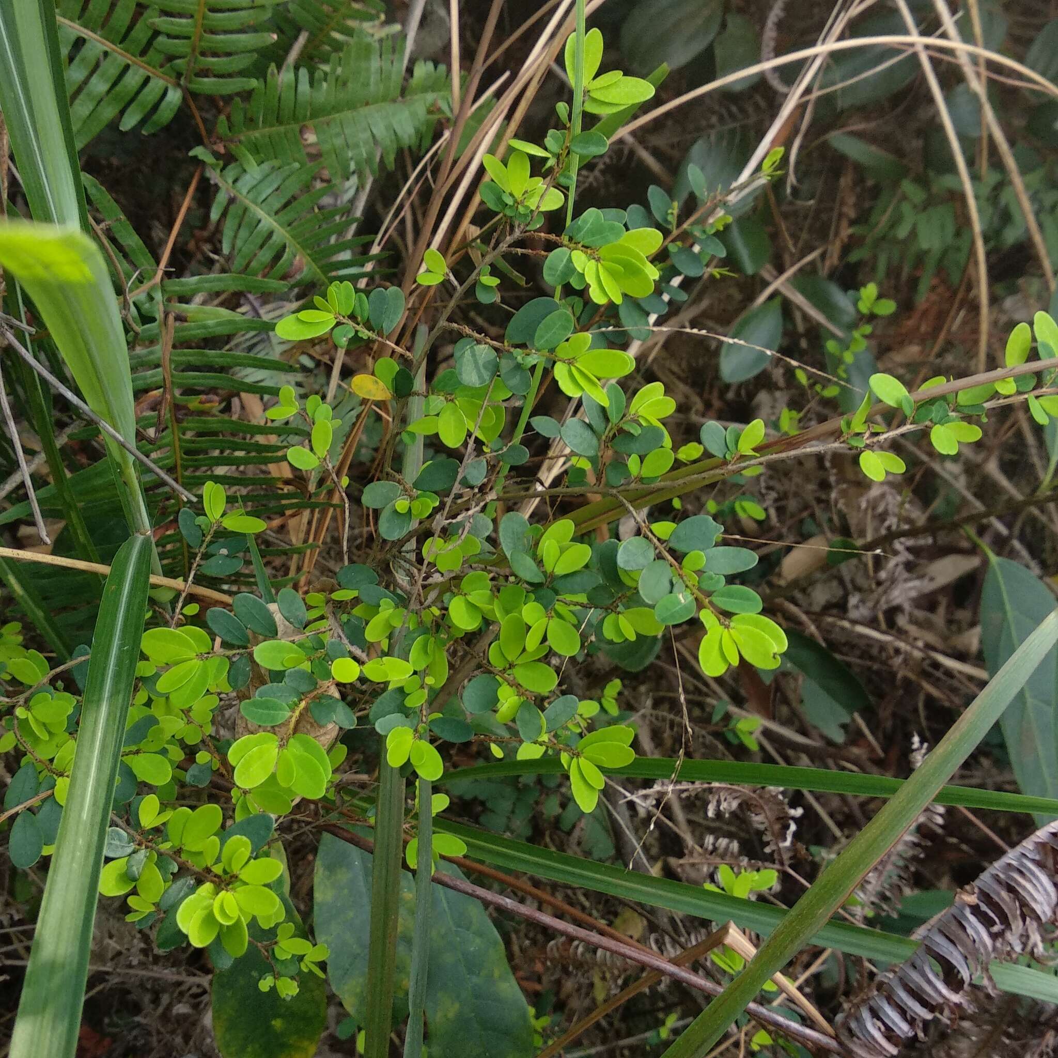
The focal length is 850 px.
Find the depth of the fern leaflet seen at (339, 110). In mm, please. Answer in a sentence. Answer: The depth is 419 millimetres.
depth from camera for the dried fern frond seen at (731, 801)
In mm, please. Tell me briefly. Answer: Maybe 396 millimetres.
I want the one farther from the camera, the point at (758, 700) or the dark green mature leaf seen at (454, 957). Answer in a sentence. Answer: The point at (758, 700), it's more distant.
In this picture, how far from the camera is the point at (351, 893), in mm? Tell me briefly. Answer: Somewhere near 376 millimetres.
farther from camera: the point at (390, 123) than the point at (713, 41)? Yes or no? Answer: No.
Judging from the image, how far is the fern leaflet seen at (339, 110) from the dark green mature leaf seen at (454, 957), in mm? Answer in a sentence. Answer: That's roughly 400 millimetres.
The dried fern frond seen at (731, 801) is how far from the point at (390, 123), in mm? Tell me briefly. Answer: Just about 367 millimetres.
